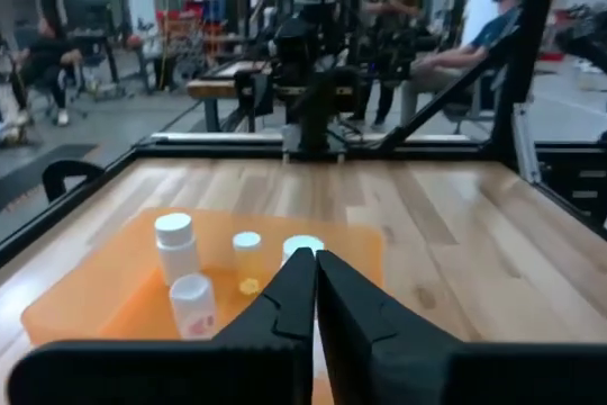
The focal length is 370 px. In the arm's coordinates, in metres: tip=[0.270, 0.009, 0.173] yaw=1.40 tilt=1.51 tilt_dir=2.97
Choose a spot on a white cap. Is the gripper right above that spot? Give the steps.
White cap: pixel (173, 225)
Where the gripper would land: below the picture
Error right in the picture ≈ -0.124 m
Error up in the picture ≈ 0.231 m
Picture right, in the arm's axes = (cos(yaw), sin(yaw)) = (cos(1.40), sin(1.40)) = (0.170, 0.985)
Picture up, in the arm's axes = (-sin(yaw), cos(yaw)) = (-0.985, 0.170)
Move = error right · picture right + error up · picture up = -0.124 · (0.170, 0.985) + 0.231 · (-0.985, 0.170) = (-0.249, -0.083) m
Target = tip + move = (0.270, 0.009) + (-0.249, -0.083) = (0.021, -0.074) m
Length of the move = √((-0.249)² + (-0.083)²) = 0.262 m
Lined up (within 0.02 m)? 0.262 ≥ 0.02, so no
